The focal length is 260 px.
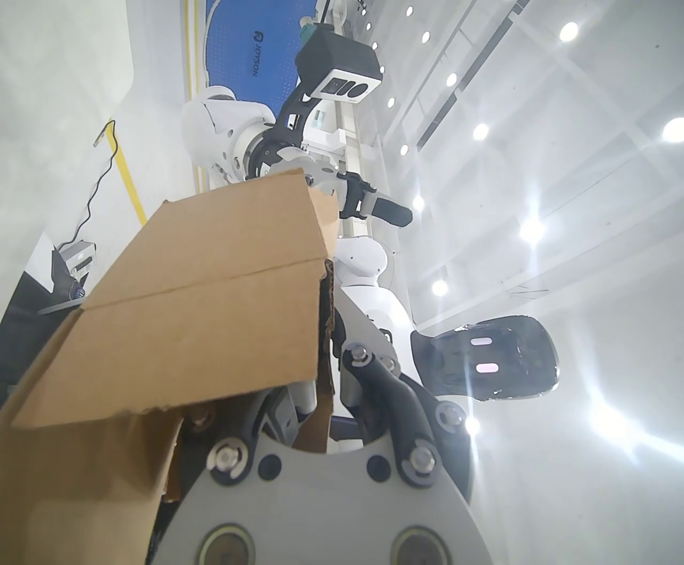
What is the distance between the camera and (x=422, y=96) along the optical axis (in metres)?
5.145

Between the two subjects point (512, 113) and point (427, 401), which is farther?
point (512, 113)

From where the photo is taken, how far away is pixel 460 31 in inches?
168.20

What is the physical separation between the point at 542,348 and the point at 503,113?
16.952 ft

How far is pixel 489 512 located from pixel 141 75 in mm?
6075

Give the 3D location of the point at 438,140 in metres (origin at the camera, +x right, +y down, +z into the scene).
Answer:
(2.204, -2.871, 4.907)

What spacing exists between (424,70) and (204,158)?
6.680m

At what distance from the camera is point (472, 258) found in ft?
14.385

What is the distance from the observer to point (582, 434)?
8.941 ft

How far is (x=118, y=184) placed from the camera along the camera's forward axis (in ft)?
5.163

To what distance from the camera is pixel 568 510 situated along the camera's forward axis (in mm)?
2645

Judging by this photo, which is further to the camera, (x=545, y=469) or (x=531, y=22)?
(x=531, y=22)

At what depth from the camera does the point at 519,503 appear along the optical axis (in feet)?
10.238

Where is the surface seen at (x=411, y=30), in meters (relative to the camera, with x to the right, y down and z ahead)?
(1.858, -5.618, 5.215)

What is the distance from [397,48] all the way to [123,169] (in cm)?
685.4

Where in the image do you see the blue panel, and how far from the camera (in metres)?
[235,63], 2.415 metres

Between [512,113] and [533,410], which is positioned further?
[512,113]

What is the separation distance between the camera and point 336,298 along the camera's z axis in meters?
0.117
